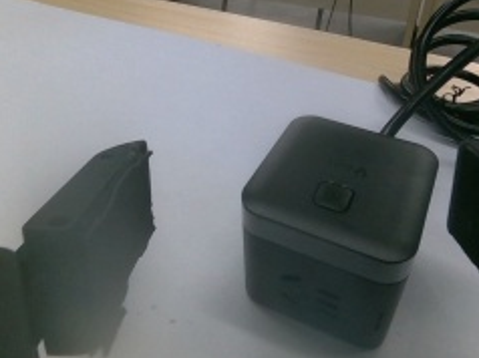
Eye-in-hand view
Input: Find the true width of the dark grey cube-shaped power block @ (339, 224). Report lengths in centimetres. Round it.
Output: Probably around 6 cm.
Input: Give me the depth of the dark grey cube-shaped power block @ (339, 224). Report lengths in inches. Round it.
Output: 5 in.
